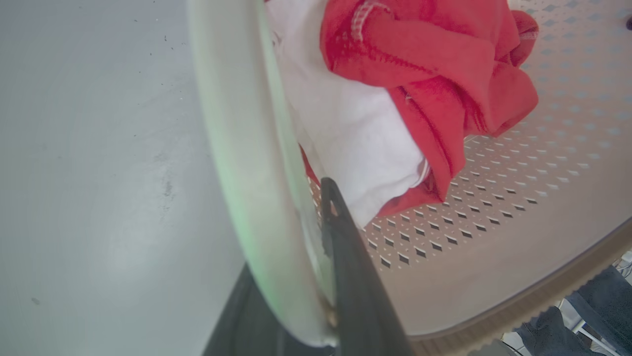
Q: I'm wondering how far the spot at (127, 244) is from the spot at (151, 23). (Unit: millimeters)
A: 256 millimeters.
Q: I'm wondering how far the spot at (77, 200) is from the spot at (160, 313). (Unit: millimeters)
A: 176 millimeters.
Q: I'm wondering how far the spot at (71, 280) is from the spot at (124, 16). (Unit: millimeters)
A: 321 millimeters.
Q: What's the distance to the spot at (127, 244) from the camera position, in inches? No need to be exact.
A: 11 inches.
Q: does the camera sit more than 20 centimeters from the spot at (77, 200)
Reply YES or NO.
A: YES.
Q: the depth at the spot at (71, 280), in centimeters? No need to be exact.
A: 29 centimeters.
